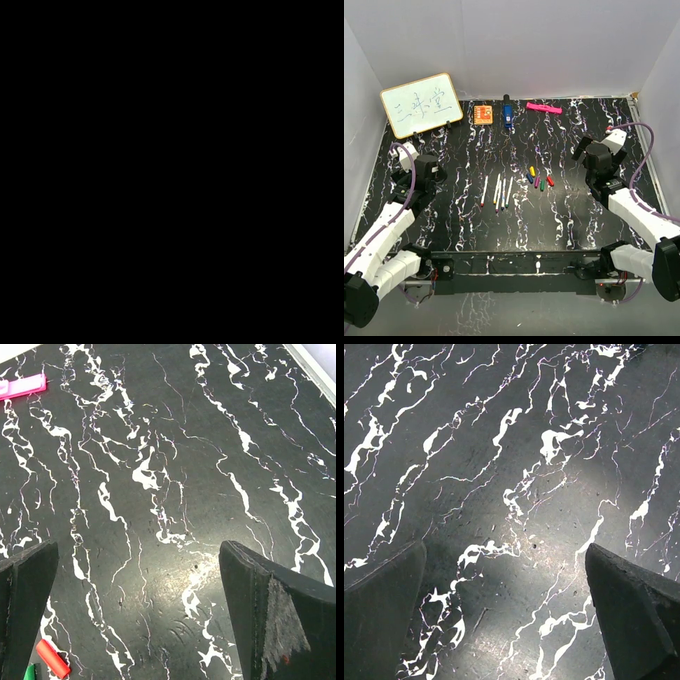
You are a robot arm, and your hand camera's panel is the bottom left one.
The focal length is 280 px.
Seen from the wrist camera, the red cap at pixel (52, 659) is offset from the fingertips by 3.6 inches left.
